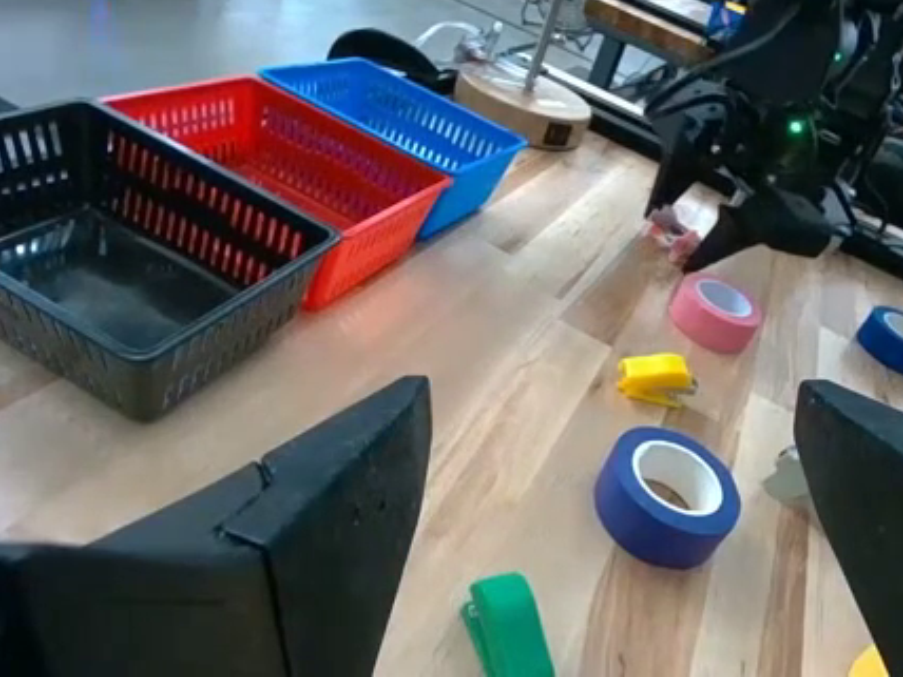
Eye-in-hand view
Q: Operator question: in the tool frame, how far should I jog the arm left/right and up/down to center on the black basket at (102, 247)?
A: left 9.4 inches, then down 1.3 inches
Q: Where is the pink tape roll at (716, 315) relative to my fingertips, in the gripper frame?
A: right 3.7 inches, then down 4.2 inches, then forward 12.9 inches
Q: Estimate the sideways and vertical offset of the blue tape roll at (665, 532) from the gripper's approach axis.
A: right 1.4 inches, then down 5.2 inches
